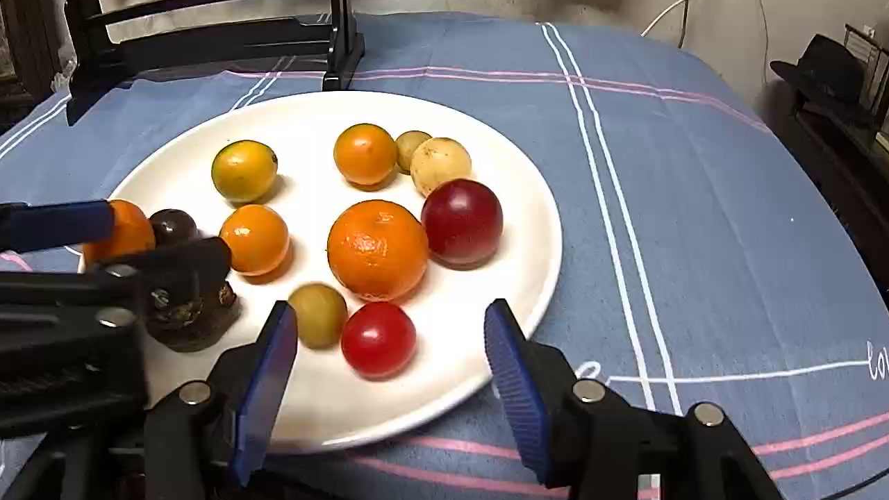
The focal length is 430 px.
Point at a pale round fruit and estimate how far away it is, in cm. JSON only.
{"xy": [439, 160], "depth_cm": 23.5}
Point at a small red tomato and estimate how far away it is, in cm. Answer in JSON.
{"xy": [378, 335], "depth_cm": 15.9}
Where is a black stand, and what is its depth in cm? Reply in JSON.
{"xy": [107, 62], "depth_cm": 44.5}
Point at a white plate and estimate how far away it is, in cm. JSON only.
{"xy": [331, 410], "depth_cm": 15.3}
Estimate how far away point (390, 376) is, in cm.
16.7
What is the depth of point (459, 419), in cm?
15.1
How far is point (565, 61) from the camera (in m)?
0.392
